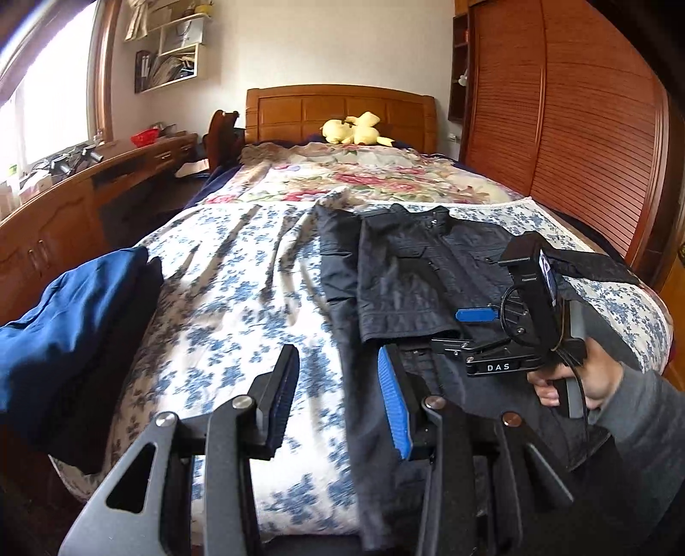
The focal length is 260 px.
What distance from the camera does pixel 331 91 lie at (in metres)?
1.536

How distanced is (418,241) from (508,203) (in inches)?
22.81

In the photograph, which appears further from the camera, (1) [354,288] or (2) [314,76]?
(2) [314,76]

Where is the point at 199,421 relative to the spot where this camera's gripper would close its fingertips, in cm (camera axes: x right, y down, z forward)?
(-4.5, 0.9, -6.3)

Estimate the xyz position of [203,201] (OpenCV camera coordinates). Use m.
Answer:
(-0.488, -0.299, 0.816)

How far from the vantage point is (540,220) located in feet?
2.325

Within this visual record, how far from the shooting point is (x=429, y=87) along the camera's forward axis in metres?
1.602

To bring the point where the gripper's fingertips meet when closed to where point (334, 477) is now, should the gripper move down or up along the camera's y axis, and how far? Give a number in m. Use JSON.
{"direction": "down", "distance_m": 0.122}

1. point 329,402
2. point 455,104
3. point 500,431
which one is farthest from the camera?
point 455,104

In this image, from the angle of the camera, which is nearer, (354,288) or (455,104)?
(354,288)

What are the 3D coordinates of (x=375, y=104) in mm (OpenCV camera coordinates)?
(260, -1343, 1607)

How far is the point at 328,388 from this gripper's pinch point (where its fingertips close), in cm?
14.6

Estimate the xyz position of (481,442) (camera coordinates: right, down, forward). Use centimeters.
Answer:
(4.3, 4.8, 6.1)

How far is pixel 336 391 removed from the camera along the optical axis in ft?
0.834

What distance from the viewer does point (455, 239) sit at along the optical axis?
0.584m

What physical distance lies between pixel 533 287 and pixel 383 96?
6.617 feet

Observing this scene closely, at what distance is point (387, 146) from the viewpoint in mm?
1569

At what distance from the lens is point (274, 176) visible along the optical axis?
1.064 meters

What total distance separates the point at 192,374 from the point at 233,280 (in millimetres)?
207

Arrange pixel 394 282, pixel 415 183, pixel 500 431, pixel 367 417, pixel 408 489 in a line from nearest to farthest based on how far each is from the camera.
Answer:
pixel 500 431 → pixel 408 489 → pixel 367 417 → pixel 394 282 → pixel 415 183

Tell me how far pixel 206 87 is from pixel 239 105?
338mm

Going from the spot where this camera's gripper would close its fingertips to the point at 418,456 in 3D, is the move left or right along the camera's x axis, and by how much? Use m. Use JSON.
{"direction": "right", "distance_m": 0.023}

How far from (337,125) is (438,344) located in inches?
66.02

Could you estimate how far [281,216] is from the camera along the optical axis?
63.0 centimetres

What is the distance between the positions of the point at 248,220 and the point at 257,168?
2.212 ft

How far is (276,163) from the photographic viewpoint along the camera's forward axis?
1.297 m

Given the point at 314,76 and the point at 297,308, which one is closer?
the point at 297,308
